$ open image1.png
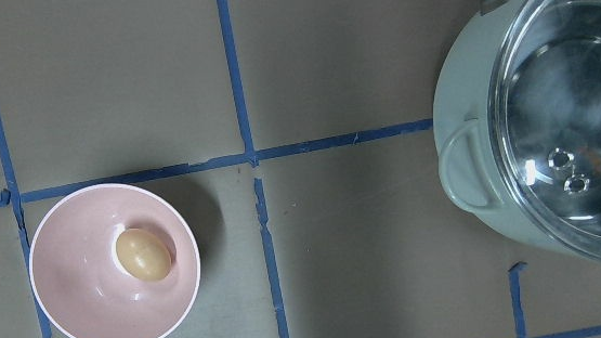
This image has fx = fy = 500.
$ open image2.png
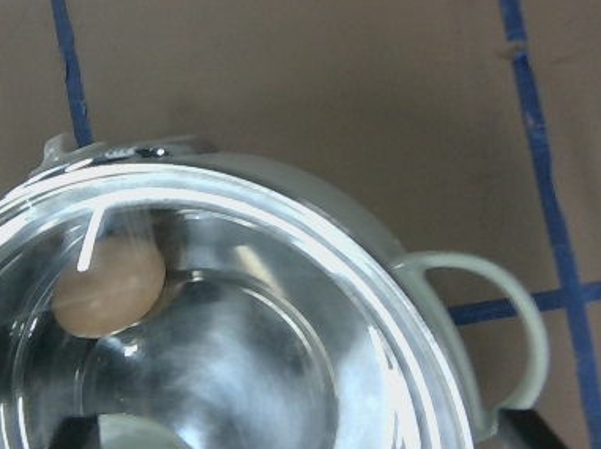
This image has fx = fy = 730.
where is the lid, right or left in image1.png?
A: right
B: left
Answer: A
